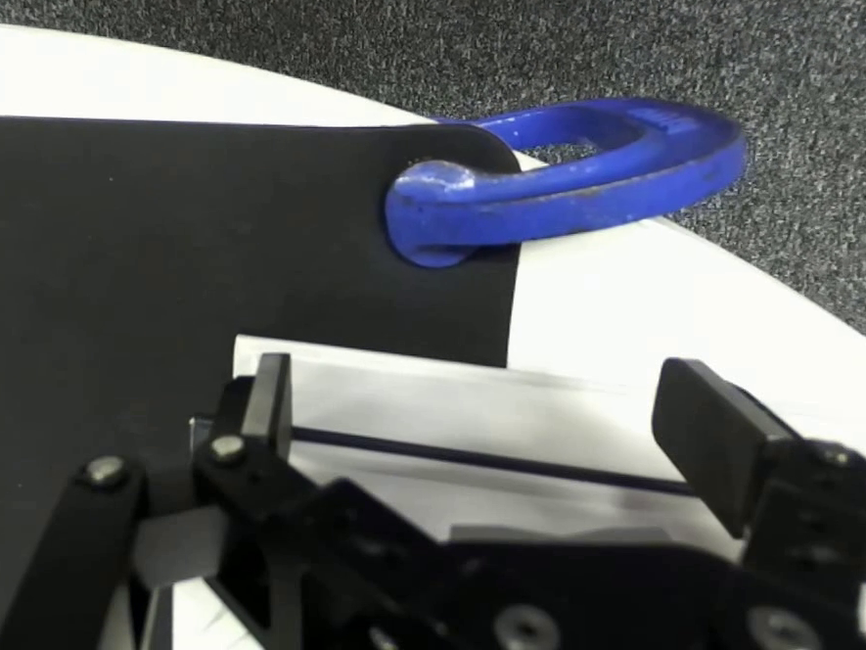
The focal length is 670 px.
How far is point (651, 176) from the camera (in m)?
0.15
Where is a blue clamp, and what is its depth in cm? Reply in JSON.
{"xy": [668, 159], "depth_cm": 15.9}
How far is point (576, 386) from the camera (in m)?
0.20
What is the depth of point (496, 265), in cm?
18.7
